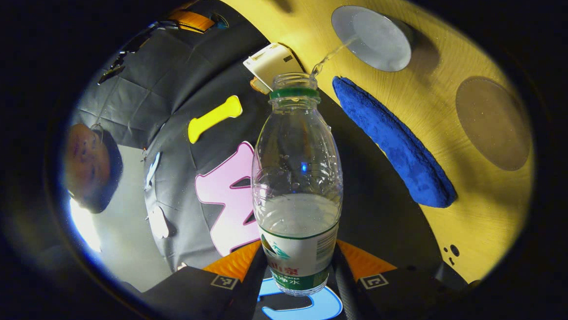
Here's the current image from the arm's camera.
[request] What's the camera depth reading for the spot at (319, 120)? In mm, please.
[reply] 89
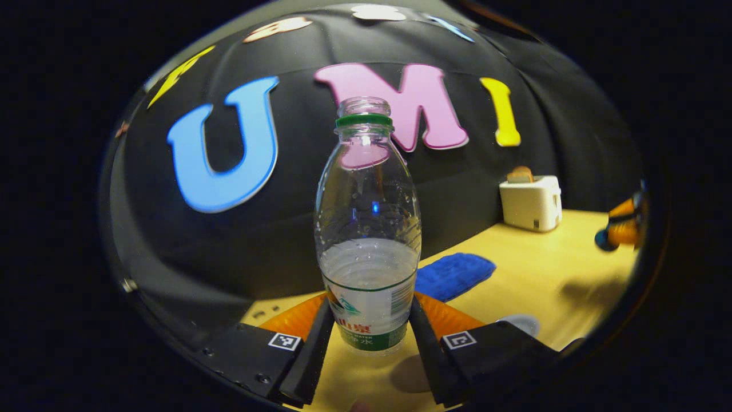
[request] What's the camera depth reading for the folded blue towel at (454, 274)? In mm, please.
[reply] 325
